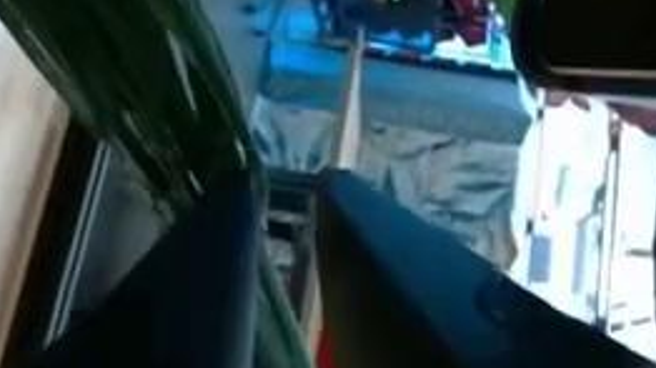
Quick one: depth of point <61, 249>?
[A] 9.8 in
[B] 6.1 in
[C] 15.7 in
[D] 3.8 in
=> [C] 15.7 in
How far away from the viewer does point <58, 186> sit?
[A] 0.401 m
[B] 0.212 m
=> [A] 0.401 m
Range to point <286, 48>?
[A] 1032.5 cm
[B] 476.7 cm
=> [B] 476.7 cm
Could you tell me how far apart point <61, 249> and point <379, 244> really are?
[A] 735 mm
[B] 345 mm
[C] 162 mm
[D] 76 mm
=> [B] 345 mm
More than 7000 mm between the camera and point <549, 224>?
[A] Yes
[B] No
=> [B] No
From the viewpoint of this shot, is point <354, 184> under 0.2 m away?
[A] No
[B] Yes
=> [B] Yes
